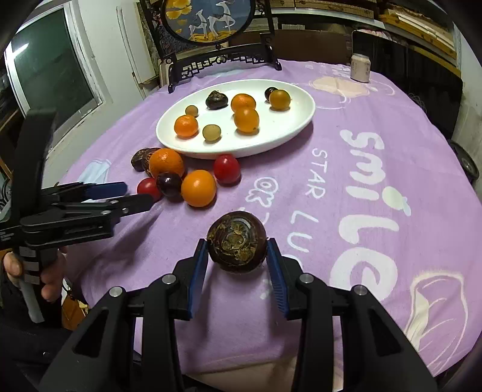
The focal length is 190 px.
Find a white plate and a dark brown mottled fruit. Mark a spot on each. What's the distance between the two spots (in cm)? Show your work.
White plate: pixel (278, 127), depth ≈ 25.1 cm
Dark brown mottled fruit: pixel (236, 237), depth ≈ 10.8 cm
Gap in the image plane ≈ 13.8 cm
Depth gap = 25.1 − 10.8 = 14.3 cm
Total distance = √(gap in the image plane² + depth gap²) = √(13.8² + 14.3²) = 19.9 cm
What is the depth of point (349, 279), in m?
0.12
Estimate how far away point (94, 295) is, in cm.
12.9
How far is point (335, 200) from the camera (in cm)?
16.8
